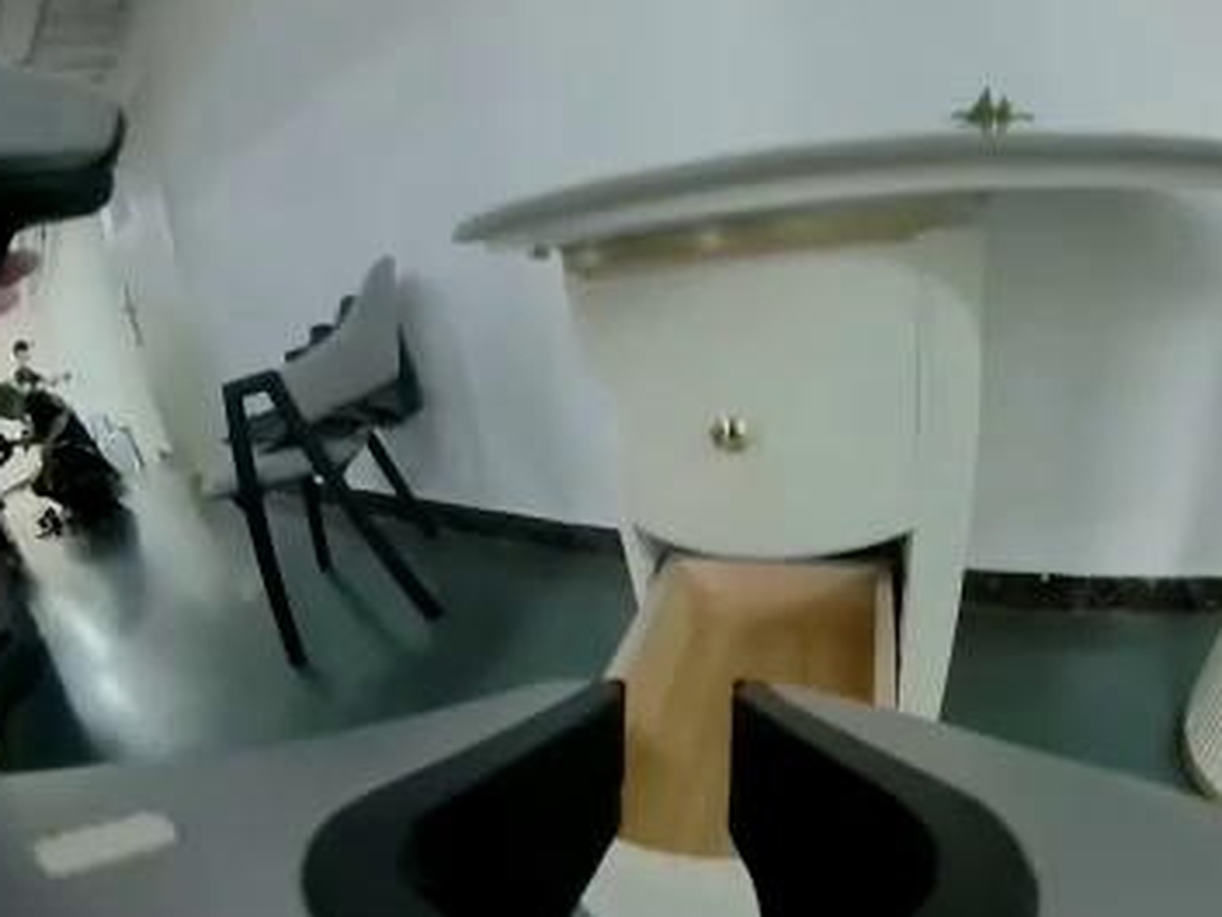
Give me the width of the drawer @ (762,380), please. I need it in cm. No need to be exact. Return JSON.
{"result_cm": 23}

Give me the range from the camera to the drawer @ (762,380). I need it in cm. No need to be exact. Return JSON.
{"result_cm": 34}

